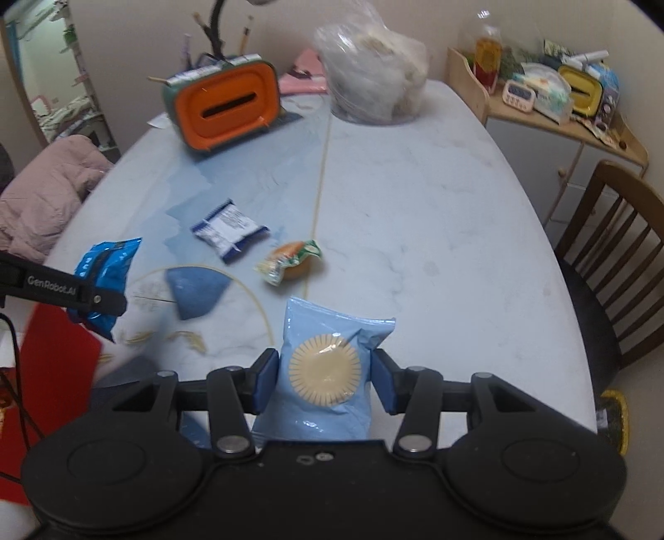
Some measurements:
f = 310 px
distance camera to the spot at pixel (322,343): 13.4 centimetres
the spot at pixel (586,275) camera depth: 65.3 centimetres
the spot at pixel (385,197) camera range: 38.8 centimetres
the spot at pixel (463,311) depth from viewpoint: 28.4 centimetres
